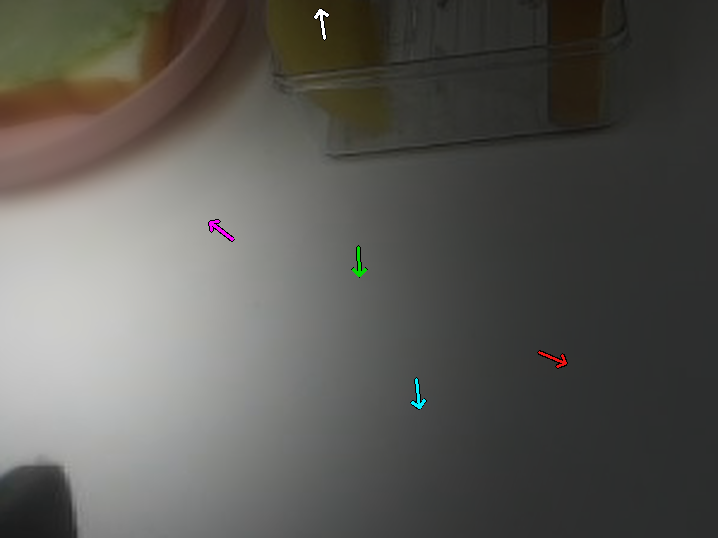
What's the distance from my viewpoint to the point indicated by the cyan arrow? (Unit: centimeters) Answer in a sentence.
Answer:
In camera coordinates, the point indicated by the cyan arrow has a depth of 42.1 cm.
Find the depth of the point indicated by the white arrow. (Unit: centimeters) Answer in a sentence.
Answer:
The camera is separated from the point indicated by the white arrow by 50.9 cm.
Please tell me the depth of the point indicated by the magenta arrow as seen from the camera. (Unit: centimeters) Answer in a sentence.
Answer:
The distance between the camera and the point indicated by the magenta arrow comes out to 48.6 cm.
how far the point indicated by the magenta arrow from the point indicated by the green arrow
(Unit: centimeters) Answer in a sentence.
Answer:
The real-world distance between the point indicated by the magenta arrow and the point indicated by the green arrow is approximately 5.9 cm.
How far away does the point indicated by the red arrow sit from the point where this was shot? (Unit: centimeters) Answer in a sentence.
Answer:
The range from the camera to the point indicated by the red arrow is 41.9 cm.
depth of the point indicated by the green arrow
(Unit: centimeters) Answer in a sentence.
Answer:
The range from the camera to the point indicated by the green arrow is 45.8 cm.
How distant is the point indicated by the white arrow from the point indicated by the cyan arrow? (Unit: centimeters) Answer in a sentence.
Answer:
Measured point to point, the point indicated by the cyan arrow and the point indicated by the white arrow are 16.0 cm apart.
